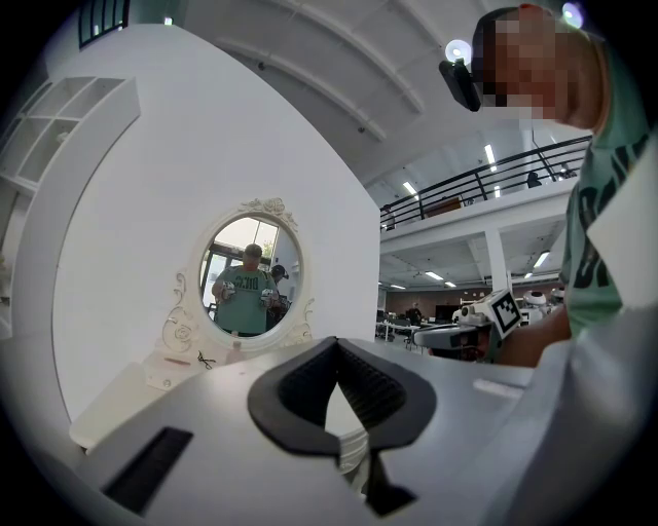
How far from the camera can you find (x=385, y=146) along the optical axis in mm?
4037

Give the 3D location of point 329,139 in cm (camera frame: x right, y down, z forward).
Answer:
(-3.1, -392.2, 418.6)

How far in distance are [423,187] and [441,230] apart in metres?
3.879

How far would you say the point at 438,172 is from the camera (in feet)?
14.067

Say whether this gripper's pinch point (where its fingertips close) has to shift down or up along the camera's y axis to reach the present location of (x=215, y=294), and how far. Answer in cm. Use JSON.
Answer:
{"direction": "down", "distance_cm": 7.6}

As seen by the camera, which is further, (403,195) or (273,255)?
(403,195)

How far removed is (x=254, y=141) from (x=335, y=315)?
3.617 feet

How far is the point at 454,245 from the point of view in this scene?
2.922 metres

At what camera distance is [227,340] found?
521 millimetres

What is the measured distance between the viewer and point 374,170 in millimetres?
4350

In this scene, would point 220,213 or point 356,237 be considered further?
point 356,237

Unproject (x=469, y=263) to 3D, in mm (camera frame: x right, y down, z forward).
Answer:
(4074, 39, 3675)

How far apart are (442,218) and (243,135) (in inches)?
116.23

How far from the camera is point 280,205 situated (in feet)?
2.369

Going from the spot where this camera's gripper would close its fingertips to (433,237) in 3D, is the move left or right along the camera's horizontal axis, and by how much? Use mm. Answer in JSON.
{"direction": "right", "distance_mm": 1834}

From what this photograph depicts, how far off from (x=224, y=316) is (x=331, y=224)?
29.48 inches

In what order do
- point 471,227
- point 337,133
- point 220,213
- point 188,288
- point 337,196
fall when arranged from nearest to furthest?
point 188,288 < point 220,213 < point 337,196 < point 471,227 < point 337,133

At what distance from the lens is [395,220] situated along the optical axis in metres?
3.653

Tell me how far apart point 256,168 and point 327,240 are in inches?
21.72

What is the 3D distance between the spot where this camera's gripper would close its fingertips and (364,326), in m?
1.020

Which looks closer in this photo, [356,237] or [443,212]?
[356,237]

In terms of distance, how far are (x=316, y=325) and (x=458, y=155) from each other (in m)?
6.144

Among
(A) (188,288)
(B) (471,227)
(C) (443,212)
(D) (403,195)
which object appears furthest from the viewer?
(D) (403,195)

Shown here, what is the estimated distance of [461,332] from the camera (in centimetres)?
18.2

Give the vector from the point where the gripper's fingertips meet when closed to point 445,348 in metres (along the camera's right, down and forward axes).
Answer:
(0.168, 0.079, 0.077)

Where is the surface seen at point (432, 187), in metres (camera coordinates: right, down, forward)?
(2.214, -1.631, 2.840)

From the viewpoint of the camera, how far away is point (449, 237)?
7.293ft
